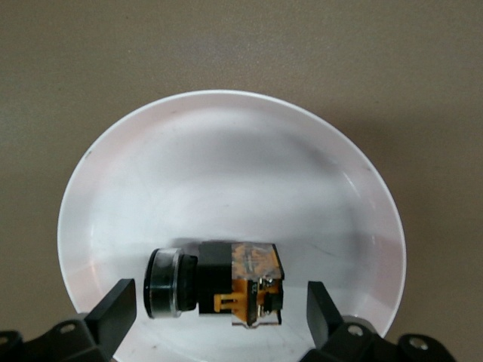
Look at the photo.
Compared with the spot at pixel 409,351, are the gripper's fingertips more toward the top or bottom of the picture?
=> top
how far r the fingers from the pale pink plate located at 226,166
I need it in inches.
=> 2.7
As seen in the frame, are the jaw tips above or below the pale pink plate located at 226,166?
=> below
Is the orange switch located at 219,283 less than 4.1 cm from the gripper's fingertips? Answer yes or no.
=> yes
